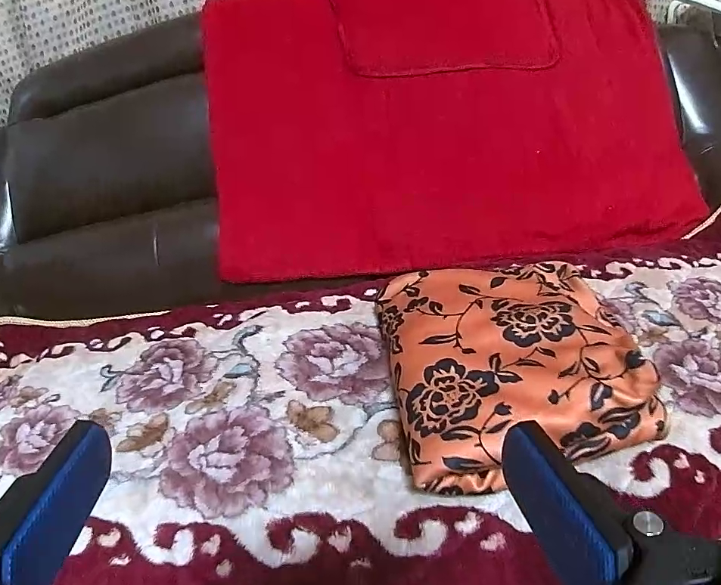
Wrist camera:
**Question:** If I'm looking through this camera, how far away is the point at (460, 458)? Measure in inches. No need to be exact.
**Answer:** 13in.

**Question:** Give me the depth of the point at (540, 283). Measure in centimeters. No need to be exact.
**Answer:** 48cm.

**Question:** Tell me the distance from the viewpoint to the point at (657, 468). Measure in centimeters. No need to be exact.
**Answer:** 32cm.

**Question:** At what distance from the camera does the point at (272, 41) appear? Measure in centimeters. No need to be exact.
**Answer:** 73cm.

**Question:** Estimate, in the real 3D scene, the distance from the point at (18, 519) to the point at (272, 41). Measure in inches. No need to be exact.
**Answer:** 33in.

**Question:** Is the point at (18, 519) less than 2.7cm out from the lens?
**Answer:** No.

